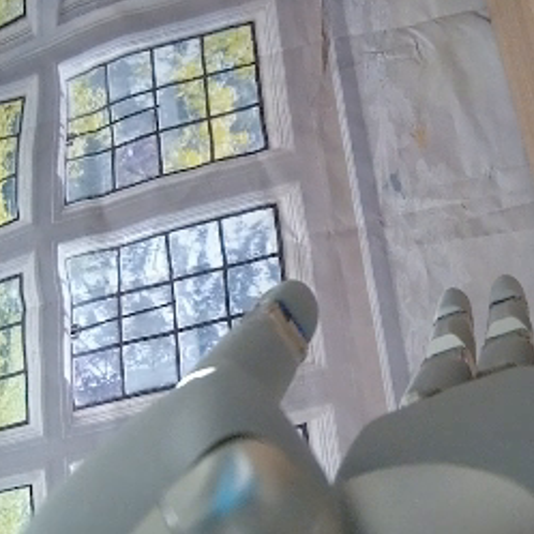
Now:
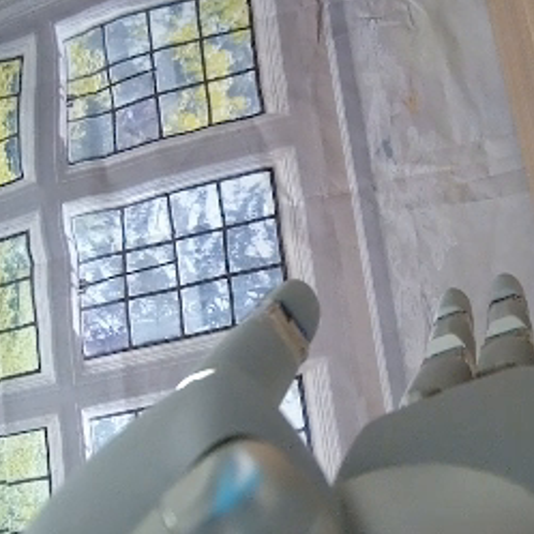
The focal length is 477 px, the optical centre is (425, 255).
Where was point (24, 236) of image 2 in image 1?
[17, 279]
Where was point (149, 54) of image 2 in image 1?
[151, 92]
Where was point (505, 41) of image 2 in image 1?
[516, 71]
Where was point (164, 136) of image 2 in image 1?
[164, 173]
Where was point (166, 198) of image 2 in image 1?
[164, 237]
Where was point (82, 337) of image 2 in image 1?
[73, 386]
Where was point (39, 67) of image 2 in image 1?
[40, 107]
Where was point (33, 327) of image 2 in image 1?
[22, 375]
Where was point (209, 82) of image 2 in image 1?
[212, 118]
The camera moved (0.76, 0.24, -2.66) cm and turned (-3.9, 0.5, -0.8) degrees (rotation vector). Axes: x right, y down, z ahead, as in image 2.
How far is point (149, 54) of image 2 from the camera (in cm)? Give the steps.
Match in image 1: (151, 92)
Lens distortion: small, but non-square pixels can throw off triangulation
Estimated depth ≈ 58.9 cm
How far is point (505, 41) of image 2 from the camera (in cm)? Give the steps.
Match in image 1: (516, 71)
Lens distortion: small, but non-square pixels can throw off triangulation
Estimated depth ≈ 50.4 cm
